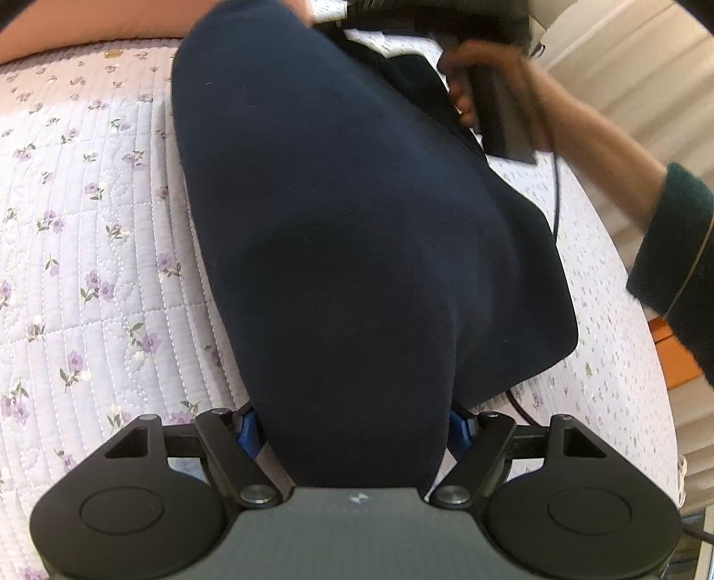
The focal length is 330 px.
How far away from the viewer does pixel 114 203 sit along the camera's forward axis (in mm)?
149

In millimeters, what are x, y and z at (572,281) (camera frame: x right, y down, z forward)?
(318, -47, 416)

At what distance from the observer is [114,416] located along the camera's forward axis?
4.53 inches

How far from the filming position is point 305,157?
4.12 inches

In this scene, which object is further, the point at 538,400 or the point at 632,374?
the point at 632,374

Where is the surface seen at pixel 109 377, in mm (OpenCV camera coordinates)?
(-115, 30, 121)

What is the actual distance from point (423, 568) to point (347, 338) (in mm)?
69

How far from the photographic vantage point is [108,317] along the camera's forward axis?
131 mm

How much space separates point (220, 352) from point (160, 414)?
45 millimetres

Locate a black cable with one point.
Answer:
(557,197)

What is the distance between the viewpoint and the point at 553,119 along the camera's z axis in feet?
0.595

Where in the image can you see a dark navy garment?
(357, 231)

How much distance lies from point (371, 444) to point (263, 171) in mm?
97

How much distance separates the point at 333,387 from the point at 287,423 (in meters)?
0.020

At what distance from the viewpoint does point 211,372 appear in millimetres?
151

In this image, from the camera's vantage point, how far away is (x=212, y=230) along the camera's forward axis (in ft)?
0.359

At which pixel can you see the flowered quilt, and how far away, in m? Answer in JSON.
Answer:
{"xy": [89, 231], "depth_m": 0.136}

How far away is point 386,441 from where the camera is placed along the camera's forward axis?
97mm

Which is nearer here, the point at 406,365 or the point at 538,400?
the point at 406,365

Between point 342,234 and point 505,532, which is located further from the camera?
point 342,234
